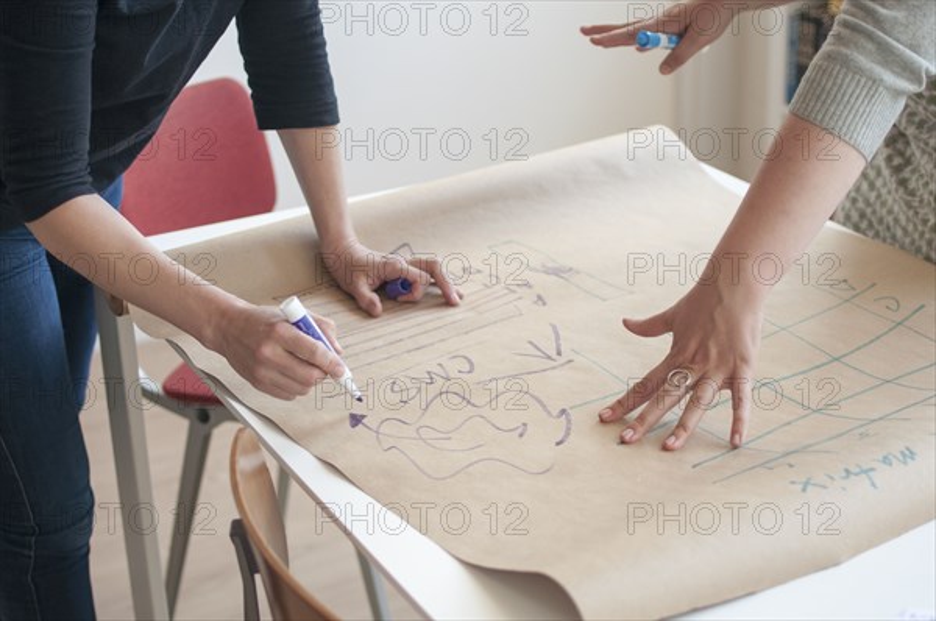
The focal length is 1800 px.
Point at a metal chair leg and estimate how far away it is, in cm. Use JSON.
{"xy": [187, 501], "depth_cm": 272.5}
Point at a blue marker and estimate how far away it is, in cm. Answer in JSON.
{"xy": [315, 333], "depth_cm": 188.2}
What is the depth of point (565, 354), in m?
2.019
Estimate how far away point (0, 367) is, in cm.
214.5
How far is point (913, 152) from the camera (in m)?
2.140
